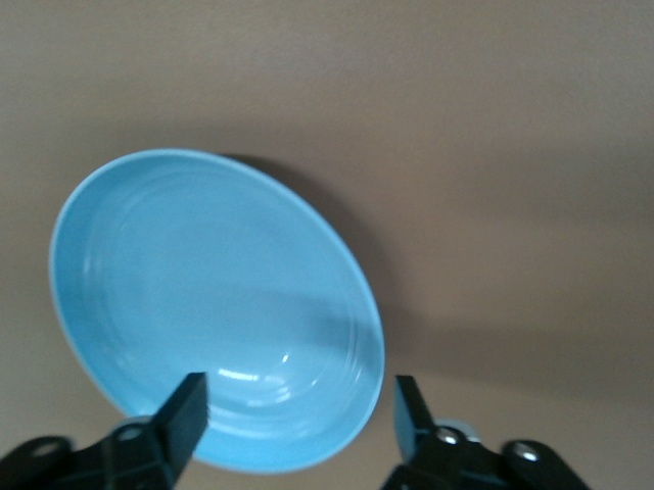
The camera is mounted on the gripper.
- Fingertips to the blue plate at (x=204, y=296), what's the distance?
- 93 mm
